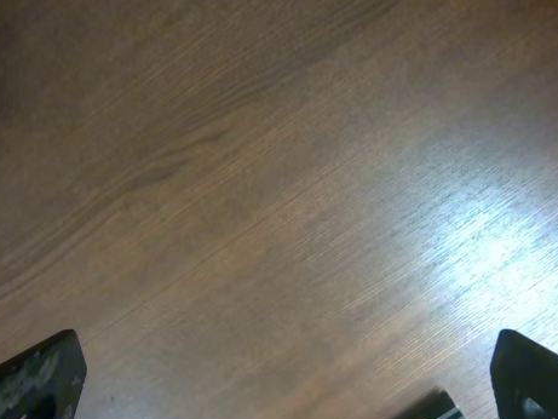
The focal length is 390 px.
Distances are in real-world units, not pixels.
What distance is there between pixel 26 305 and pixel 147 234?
0.403 feet

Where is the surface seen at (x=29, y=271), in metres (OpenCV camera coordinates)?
(-0.209, 0.052, 0.334)

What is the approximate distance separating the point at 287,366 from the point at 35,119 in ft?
0.971

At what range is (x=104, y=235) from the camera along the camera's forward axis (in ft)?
1.082

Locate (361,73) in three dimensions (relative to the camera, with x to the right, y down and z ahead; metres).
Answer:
(0.066, -0.108, 0.310)

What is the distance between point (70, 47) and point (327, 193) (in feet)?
0.746

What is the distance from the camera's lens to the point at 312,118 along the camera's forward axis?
316 mm

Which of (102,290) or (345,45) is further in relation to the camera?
(102,290)

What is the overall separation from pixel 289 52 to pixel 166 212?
0.532 feet

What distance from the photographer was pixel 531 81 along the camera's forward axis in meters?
0.316

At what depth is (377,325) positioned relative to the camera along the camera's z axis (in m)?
0.357

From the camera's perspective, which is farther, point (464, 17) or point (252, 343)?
point (252, 343)

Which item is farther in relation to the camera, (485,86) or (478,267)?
(478,267)

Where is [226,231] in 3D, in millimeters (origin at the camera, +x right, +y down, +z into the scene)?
(-43, 19, 333)

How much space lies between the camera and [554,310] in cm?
36.1

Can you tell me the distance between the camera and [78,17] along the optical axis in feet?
0.965

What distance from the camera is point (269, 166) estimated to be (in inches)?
12.71

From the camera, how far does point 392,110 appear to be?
1.039 feet

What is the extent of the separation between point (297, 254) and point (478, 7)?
0.811 ft

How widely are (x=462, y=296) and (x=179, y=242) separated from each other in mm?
258

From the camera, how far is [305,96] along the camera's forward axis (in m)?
0.312
